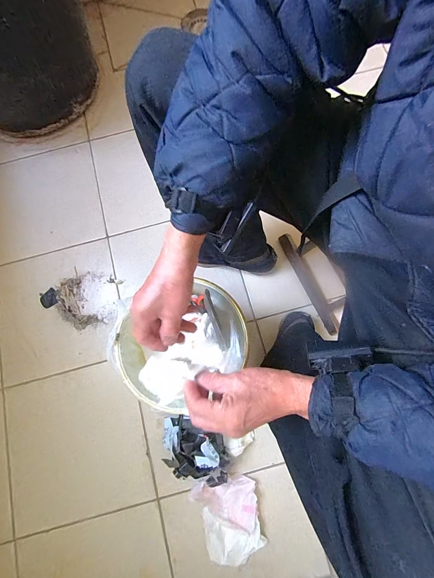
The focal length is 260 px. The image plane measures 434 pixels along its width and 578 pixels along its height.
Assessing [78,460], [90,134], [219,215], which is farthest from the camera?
[90,134]

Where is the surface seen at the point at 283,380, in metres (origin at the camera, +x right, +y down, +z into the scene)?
(0.074, 0.101, 0.285)

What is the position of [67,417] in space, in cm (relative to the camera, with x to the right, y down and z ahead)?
(-36.6, 31.6, 63.2)

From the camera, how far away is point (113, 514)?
0.570 meters

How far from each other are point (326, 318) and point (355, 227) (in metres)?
0.387

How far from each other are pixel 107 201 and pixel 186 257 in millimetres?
563

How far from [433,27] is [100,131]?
34.93 inches

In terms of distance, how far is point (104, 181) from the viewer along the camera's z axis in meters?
0.745

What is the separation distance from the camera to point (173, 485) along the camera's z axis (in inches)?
22.84

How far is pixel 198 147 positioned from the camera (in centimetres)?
24.9

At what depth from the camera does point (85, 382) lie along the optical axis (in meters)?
0.641

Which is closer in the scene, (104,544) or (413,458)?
(413,458)

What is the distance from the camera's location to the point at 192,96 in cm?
24.3

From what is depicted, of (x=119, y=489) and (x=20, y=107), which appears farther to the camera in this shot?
(x=20, y=107)

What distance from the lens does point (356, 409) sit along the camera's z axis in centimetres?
25.2

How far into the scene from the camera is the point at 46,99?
73.0 centimetres

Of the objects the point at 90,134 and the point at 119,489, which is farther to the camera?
the point at 90,134

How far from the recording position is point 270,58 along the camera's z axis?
0.726 ft

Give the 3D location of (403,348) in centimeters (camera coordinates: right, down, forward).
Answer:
(20.7, 6.6, 28.7)

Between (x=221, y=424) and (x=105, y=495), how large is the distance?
51.4 cm

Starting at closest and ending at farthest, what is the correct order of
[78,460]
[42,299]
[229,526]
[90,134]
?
[229,526]
[78,460]
[42,299]
[90,134]

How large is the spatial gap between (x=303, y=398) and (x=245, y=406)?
62 millimetres

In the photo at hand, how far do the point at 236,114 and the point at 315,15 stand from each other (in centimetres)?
8.3
